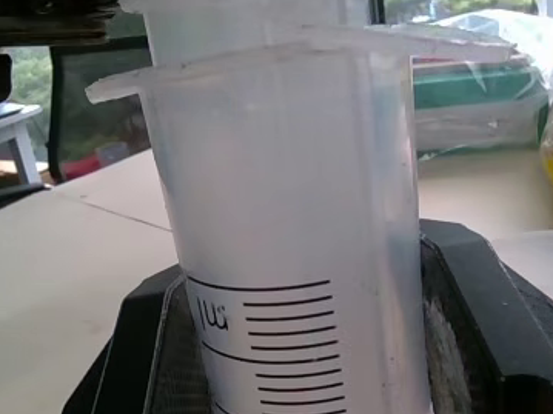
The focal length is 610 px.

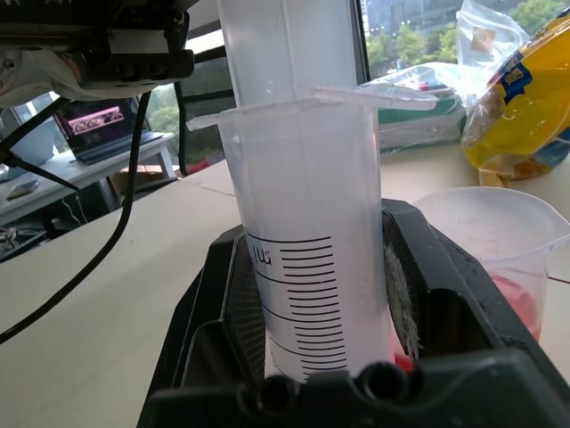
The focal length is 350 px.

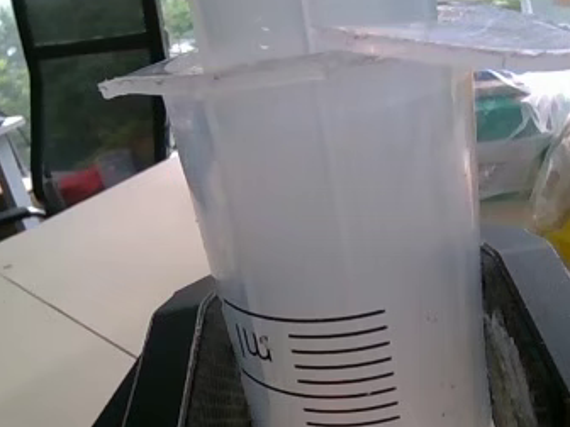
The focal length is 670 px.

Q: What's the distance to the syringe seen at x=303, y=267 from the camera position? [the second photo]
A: About 7.9 cm
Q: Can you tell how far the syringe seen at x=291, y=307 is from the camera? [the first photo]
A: About 7.7 cm
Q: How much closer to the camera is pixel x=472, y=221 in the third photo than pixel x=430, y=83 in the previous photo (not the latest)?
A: 36.6 cm
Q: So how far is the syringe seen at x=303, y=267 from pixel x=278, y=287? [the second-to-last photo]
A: About 0.9 cm
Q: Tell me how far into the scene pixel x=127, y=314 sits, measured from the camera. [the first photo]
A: About 8.1 cm
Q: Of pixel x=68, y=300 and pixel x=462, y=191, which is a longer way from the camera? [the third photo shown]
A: Pixel x=68, y=300
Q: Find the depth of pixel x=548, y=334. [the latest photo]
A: About 6.6 cm
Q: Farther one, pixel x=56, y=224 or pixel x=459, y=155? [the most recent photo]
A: Pixel x=56, y=224
